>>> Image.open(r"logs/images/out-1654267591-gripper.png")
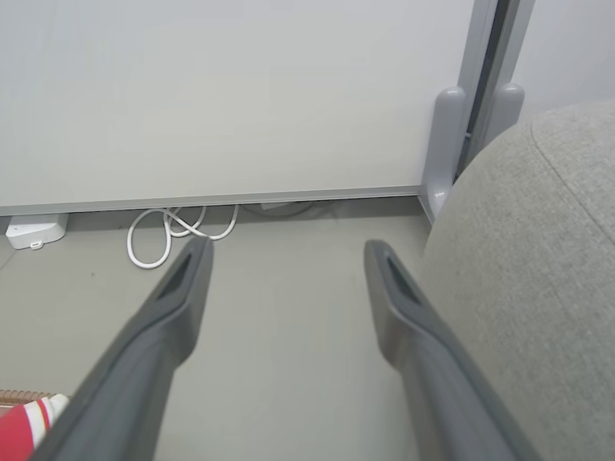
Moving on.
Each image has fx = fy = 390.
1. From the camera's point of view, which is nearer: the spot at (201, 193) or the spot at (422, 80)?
the spot at (422, 80)
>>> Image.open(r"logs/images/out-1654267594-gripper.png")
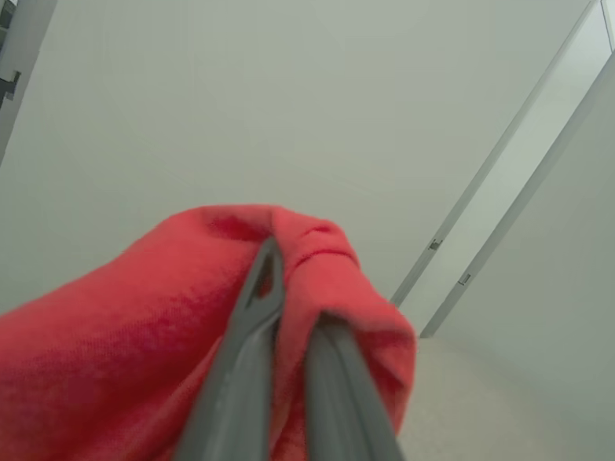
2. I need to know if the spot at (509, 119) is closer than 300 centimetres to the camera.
yes
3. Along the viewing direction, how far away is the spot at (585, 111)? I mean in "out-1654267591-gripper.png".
25.4 centimetres
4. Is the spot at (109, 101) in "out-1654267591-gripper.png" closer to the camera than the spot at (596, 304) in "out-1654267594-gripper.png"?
yes
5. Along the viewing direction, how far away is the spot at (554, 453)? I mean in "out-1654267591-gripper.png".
16.0 centimetres
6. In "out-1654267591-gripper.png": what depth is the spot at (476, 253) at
24.9 centimetres
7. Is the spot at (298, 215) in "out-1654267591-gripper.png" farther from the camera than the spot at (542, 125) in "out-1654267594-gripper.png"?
no
